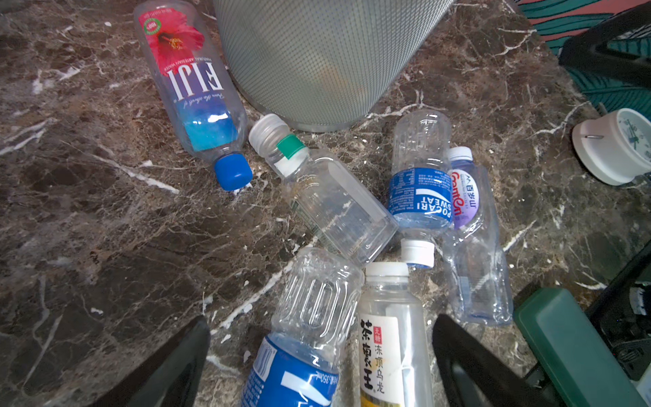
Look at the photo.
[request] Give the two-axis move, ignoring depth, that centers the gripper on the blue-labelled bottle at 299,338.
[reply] left 1.4 cm and down 8.3 cm
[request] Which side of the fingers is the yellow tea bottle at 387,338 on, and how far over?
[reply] right 5.7 cm
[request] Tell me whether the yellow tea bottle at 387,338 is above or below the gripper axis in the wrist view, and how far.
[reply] down 9.0 cm
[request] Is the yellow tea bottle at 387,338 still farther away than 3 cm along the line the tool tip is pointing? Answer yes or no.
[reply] yes
